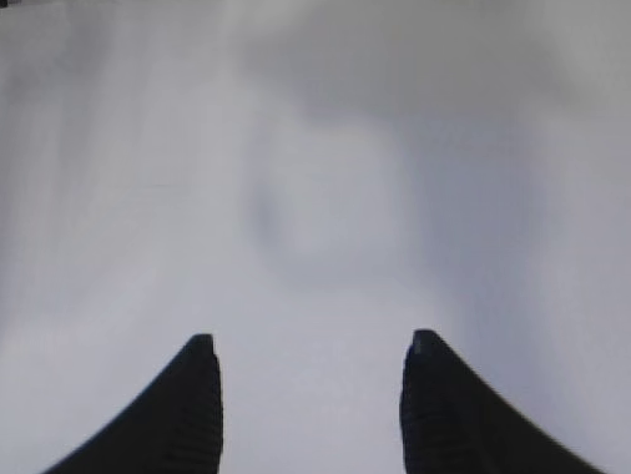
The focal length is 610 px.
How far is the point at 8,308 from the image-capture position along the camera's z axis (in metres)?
0.377

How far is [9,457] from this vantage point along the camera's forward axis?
0.384 meters

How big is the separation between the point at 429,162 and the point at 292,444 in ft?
0.600

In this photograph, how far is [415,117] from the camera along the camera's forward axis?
345 millimetres

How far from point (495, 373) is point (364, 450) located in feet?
0.288

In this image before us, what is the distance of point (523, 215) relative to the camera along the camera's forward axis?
1.123ft

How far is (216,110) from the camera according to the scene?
0.356m

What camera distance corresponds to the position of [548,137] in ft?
1.110

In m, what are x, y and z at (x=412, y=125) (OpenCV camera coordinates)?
(0.055, -0.063, 0.345)

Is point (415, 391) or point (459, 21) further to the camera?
point (459, 21)

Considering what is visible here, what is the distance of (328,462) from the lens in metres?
0.363

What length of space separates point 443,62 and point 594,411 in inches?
8.31

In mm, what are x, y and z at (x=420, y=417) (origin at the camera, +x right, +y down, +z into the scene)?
(18, 31, 105)

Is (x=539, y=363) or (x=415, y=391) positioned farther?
(x=539, y=363)

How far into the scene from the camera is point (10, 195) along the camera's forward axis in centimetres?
37.2

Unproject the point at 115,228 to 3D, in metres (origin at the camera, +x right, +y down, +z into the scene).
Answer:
(-0.120, -0.005, 0.367)

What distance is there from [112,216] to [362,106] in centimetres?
16.2

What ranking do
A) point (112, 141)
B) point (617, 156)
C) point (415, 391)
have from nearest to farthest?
point (415, 391) < point (617, 156) < point (112, 141)

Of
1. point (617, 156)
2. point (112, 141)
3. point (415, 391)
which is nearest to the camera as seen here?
point (415, 391)

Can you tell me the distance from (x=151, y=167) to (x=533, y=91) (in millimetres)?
222

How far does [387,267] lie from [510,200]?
0.257 ft

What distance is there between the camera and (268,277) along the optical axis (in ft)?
1.179

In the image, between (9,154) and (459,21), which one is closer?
(459,21)
